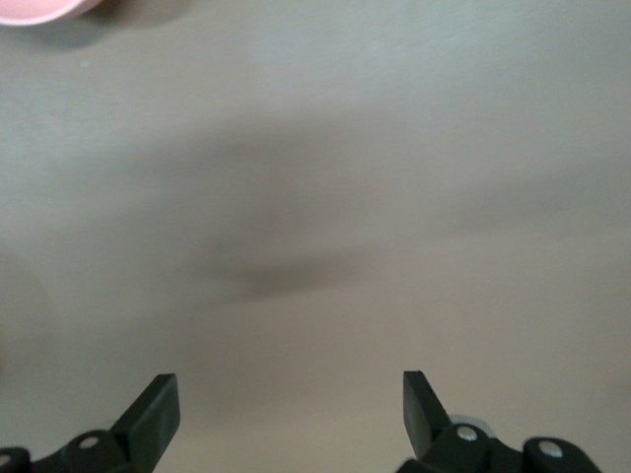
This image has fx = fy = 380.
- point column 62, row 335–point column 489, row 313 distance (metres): 0.388
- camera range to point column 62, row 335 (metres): 0.353
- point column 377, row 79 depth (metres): 0.261
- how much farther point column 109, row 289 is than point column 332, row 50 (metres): 0.077
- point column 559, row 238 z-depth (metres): 0.299
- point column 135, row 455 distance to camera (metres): 0.114
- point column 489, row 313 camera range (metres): 0.326
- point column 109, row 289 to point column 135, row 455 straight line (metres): 0.254
